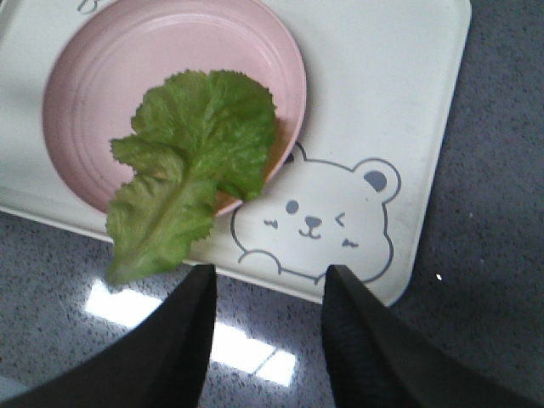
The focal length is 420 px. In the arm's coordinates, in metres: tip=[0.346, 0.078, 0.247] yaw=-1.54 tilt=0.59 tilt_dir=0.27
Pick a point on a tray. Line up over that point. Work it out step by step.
Tray: at (346, 201)
Where the gripper would land: (308, 285)
Error right in the picture ≈ 0.027 m
Error up in the picture ≈ 0.059 m
Picture right, in the arm's axes = (cos(yaw), sin(yaw)) = (cos(-1.54), sin(-1.54)) = (0.031, -1.000)
Picture up, in the arm's axes = (-sin(yaw), cos(yaw)) = (1.000, 0.031)
Move = error right × picture right + error up × picture up = 0.027 × (0.031, -1.000) + 0.059 × (1.000, 0.031) = (0.060, -0.025) m
Goal = tip + move = (0.346, 0.078) + (0.060, -0.025) = (0.406, 0.053) m
Length of the move = √(0.060² + (-0.025)²) = 0.065 m
Lined up to begin with (within 0.02 m)? 0.065 ≥ 0.02, so no
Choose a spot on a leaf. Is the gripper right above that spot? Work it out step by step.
Leaf: at (201, 140)
Where the gripper would land: (308, 285)
Error right in the picture ≈ -0.070 m
Error up in the picture ≈ 0.095 m
Picture right, in the arm's axes = (cos(yaw), sin(yaw)) = (cos(-1.54), sin(-1.54)) = (0.031, -1.000)
Picture up, in the arm's axes = (-sin(yaw), cos(yaw)) = (1.000, 0.031)
Move = error right × picture right + error up × picture up = -0.070 × (0.031, -1.000) + 0.095 × (1.000, 0.031) = (0.093, 0.073) m
Goal = tip + move = (0.346, 0.078) + (0.093, 0.073) = (0.439, 0.151) m
Length of the move = √(0.093² + 0.073²) = 0.118 m
Lined up (within 0.02 m)? 0.118 ≥ 0.02, so no
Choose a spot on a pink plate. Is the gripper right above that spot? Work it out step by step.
Pink plate: at (137, 42)
Where the gripper would land: (308, 285)
Error right in the picture ≈ -0.145 m
Error up in the picture ≈ 0.199 m
Picture right, in the arm's axes = (cos(yaw), sin(yaw)) = (cos(-1.54), sin(-1.54)) = (0.031, -1.000)
Picture up, in the arm's axes = (-sin(yaw), cos(yaw)) = (1.000, 0.031)
Move = error right × picture right + error up × picture up = -0.145 × (0.031, -1.000) + 0.199 × (1.000, 0.031) = (0.195, 0.151) m
Goal = tip + move = (0.346, 0.078) + (0.195, 0.151) = (0.541, 0.229) m
Length of the move = √(0.195² + 0.151²) = 0.247 m
Lined up (within 0.02 m)? 0.247 ≥ 0.02, so no
